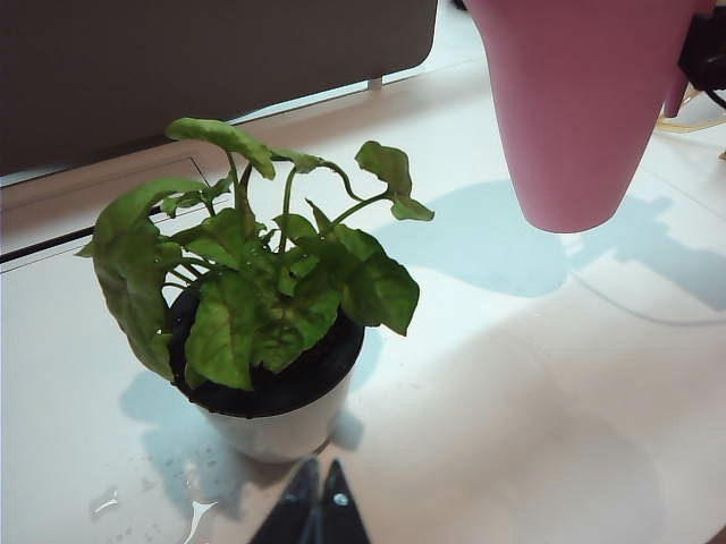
Depth of the spot at pixel [335, 45] from the viewer? Answer in mm. 726 mm
What's the camera's distance to the spot at pixel [385, 491]? Answer in mm. 397 mm
Please report the distance between the lens and the spot at pixel [106, 74]. Answer in mm. 594 mm
i need the depth for the spot at pixel [685, 154]
Answer in mm. 728 mm
